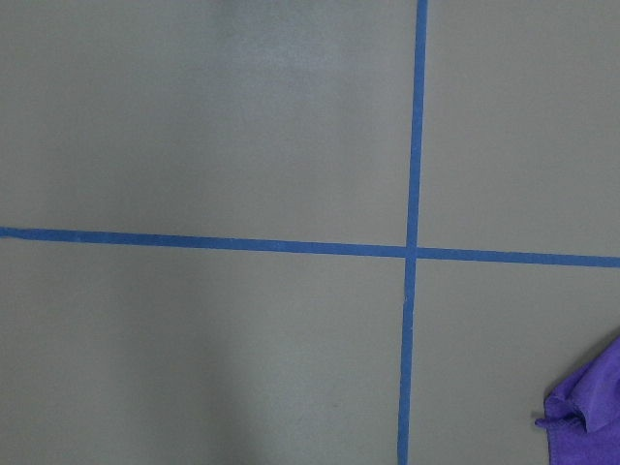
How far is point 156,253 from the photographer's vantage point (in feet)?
1.25

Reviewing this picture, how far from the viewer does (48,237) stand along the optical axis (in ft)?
1.22

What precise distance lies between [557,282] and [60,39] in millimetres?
490

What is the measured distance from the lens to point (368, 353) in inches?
15.58

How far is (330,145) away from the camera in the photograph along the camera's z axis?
0.40 m

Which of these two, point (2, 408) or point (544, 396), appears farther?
point (544, 396)

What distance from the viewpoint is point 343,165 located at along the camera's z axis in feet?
1.31

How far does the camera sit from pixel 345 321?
0.39 m

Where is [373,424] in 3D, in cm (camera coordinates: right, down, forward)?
(5.5, 17.1, 39.4)

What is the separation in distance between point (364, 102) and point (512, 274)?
0.681 feet

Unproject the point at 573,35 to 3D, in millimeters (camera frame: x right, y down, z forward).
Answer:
(249, -185, 422)

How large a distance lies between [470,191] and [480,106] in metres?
0.08

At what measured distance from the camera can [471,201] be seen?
1.340 feet

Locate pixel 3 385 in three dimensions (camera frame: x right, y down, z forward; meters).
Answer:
(-0.253, 0.127, 0.366)

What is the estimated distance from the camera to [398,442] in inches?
15.59

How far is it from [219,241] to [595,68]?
0.39 metres

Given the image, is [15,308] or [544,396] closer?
[15,308]

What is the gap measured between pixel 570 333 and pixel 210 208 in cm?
34.8

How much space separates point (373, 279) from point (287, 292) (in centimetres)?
7.7

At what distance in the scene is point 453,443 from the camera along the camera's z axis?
40.1cm
